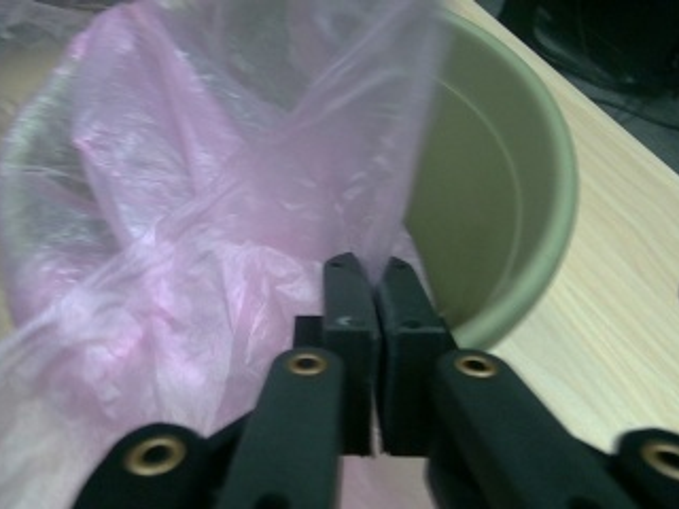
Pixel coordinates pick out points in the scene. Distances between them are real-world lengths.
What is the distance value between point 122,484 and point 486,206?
0.206 metres

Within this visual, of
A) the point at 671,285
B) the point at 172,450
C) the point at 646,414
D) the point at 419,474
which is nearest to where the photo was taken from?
the point at 172,450

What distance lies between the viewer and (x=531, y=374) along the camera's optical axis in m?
0.335

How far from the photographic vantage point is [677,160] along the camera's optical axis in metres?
1.424

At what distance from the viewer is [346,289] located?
9.5 centimetres

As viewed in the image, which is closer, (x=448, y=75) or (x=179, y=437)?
(x=179, y=437)

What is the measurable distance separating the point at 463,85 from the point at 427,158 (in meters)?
0.046

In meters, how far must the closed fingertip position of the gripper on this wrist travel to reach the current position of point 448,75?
0.163

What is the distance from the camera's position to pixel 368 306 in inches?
3.46

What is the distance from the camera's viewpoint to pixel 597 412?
323 millimetres

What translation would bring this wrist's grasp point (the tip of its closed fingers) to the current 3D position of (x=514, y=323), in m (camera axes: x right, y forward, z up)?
(0.049, 0.027, -0.012)

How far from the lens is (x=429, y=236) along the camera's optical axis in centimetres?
28.3

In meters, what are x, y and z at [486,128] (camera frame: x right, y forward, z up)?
(0.070, 0.223, 0.060)

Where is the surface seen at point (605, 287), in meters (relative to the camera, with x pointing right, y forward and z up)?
(0.212, 0.376, -0.026)

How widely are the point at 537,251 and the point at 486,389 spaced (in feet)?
0.324

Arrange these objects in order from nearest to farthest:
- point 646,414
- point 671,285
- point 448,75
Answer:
point 448,75 → point 646,414 → point 671,285

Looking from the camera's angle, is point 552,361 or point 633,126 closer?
point 552,361

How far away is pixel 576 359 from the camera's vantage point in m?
0.342

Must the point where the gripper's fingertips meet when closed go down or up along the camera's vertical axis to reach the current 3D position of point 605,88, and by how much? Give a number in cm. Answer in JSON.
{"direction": "up", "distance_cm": 56.3}

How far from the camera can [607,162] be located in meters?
0.452

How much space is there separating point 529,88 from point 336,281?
0.480 ft

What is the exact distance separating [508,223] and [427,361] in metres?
0.142

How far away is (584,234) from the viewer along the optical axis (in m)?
0.404

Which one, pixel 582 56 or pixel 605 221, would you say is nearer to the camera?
pixel 605 221

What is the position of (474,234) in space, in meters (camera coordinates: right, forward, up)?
(0.069, 0.240, 0.010)

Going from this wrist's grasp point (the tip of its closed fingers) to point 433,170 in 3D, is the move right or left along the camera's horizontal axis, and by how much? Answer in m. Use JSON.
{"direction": "right", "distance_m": 0.050}
